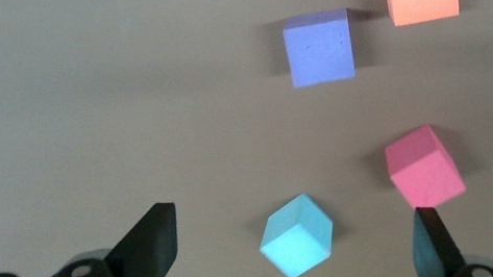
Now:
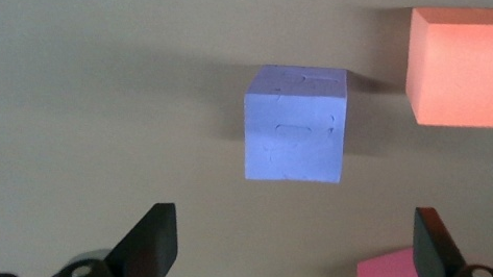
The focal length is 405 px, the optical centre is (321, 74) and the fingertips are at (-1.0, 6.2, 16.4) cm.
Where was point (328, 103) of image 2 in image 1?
[336, 25]
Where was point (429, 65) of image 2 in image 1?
out of view
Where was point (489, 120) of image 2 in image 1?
[441, 13]
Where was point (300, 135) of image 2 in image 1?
[323, 50]
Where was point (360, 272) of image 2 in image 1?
[388, 155]
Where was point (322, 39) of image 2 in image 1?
out of view
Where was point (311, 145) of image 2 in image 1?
[331, 55]
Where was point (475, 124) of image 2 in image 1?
[433, 18]
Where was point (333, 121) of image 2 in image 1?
[341, 36]
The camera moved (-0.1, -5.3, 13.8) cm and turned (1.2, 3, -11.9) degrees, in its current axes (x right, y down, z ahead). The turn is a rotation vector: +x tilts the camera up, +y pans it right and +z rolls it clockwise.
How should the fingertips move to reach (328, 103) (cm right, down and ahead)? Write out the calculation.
In image 1: (336, 25)
Lens distortion: small
Corrected for the turn = (336, 25) rotated by (-1.2, -3, 11.9) degrees = (324, 36)
Shift in y = 36 − 103 = -67 px
Pixels from centre = 36 − 74 = -38 px
Depth = (focal length × move down − pixels from centre × move ahead) / shift = (405 × (-5.3) − (-38) × 13.8) / (-67) = (-2146.5 − (-524.4)) / (-67) = -1622.1 / (-67) = 24.2 cm
Right of the camera = (x − centre x) × depth / focal length = (328 − 321) × 24.2 / 405 = 0.4 cm
Down from the camera = (y − centre y) × depth / focal length = (103 − 74) × 24.2 / 405 = 1.7 cm
From the fingertips = (right, down, depth) − fingertips = (0.4, 1.7, 24.2) − (-1.0, 6.2, 16.4) = (1.4, -4.5, 7.8) cm
Between the fingers? no
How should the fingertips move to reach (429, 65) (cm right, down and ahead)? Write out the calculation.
In image 1: out of view, so can't triangulate
Depth by eye ≈ 22.9 cm
Right of the camera = (x − centre x) × depth / focal length = (429 − 321) × 22.9 / 405 = 6.1 cm
Down from the camera = (y − centre y) × depth / focal length = (65 − 74) × 22.9 / 405 = -0.5 cm
From the fingertips = (right, down, depth) − fingertips = (6.1, -0.5, 22.9) − (-1.0, 6.2, 16.4) = (7.1, -6.7, 6.5) cm
Between the fingers? no
